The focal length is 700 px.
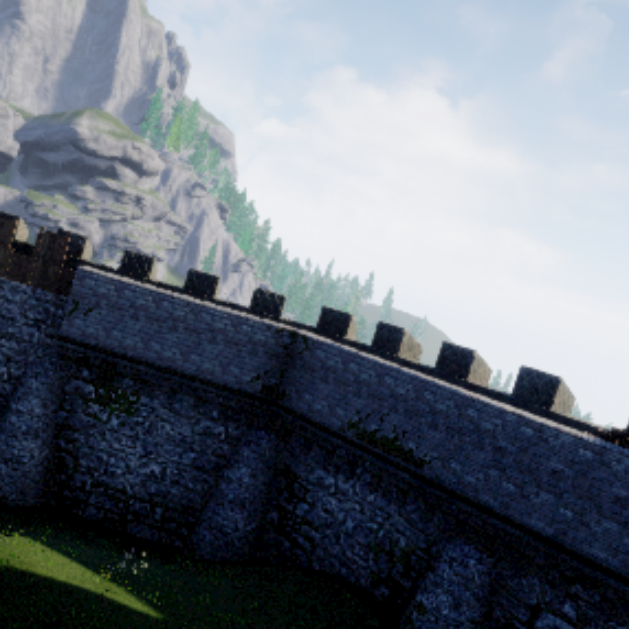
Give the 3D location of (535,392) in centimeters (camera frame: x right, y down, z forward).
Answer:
(675, 249, 2317)

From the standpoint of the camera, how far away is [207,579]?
20122mm

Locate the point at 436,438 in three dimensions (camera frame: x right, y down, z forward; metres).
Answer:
(3.26, 3.50, 20.21)

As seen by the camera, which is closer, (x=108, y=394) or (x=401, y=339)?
(x=108, y=394)

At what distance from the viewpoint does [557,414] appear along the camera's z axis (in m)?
22.3

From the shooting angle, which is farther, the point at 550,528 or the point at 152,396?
the point at 152,396

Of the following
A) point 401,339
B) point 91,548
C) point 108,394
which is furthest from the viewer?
point 401,339

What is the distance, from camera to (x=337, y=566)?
2224cm

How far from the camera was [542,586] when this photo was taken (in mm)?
18169

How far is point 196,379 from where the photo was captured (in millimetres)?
24574

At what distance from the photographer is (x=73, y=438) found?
82.2 ft

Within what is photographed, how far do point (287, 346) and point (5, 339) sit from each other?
34.2ft

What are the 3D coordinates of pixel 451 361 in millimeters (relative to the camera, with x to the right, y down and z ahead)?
(4591, 1680, 25295)

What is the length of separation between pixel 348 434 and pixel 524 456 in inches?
222

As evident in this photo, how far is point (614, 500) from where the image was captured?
668 inches

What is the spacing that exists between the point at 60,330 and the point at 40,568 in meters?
10.1

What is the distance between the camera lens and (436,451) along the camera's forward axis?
20127mm

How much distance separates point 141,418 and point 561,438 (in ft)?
46.6

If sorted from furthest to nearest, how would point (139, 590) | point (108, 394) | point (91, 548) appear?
1. point (108, 394)
2. point (91, 548)
3. point (139, 590)

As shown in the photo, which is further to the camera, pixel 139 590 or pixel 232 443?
pixel 232 443

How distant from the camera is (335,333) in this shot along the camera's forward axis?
94.6ft

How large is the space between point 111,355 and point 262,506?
7571 millimetres

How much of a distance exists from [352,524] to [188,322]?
8.73 meters
